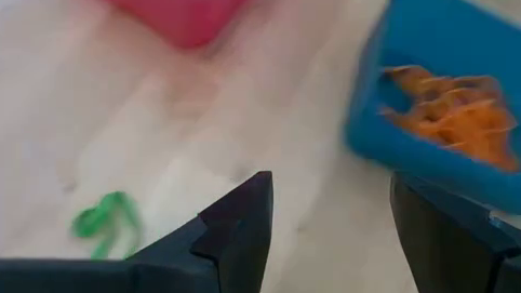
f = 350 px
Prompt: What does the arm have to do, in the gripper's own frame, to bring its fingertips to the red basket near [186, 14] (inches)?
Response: The gripper should go 3.1 inches left, 2.0 inches up and 4.7 inches forward.

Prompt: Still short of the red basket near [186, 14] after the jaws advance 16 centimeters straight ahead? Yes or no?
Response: No

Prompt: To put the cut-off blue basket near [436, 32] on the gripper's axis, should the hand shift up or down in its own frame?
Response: You'd move up.

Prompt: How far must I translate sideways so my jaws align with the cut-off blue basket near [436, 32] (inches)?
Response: 3.9 inches right or so.

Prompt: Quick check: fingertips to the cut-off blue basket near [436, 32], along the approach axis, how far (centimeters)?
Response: 19.7 centimeters ahead.

